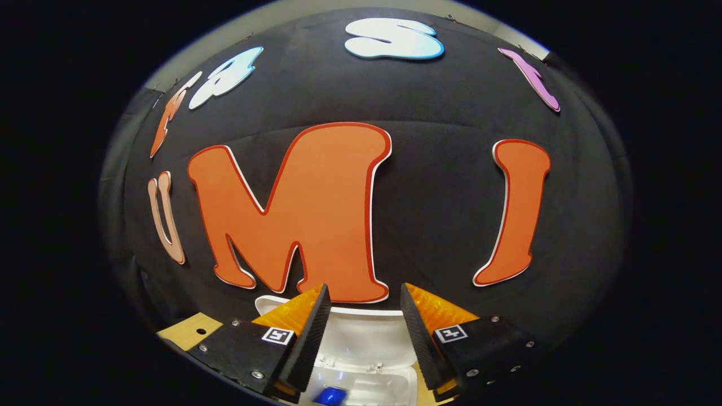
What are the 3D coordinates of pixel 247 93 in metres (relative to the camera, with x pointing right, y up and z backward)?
(-0.194, 0.221, -0.199)

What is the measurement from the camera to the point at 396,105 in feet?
0.66

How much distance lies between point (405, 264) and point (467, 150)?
205 mm

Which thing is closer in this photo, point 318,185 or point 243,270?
point 318,185

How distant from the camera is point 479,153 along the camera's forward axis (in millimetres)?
205

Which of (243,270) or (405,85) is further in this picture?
(243,270)

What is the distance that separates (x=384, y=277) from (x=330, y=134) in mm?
239

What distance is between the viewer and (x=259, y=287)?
10.75 inches

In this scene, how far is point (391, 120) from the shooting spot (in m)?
0.21

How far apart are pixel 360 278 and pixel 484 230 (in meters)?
0.20

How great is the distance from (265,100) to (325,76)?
0.10m

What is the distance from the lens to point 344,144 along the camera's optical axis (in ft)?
0.69

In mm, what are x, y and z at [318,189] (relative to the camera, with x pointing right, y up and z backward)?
(-55, 26, -221)

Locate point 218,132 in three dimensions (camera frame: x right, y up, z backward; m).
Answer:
(-0.252, 0.148, -0.212)

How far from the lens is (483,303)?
260 mm

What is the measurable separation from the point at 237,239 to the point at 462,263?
0.37 metres

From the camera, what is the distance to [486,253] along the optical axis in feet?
0.77

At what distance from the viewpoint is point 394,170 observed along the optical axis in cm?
21.9

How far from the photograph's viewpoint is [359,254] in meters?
0.24

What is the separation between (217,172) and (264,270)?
0.20 meters
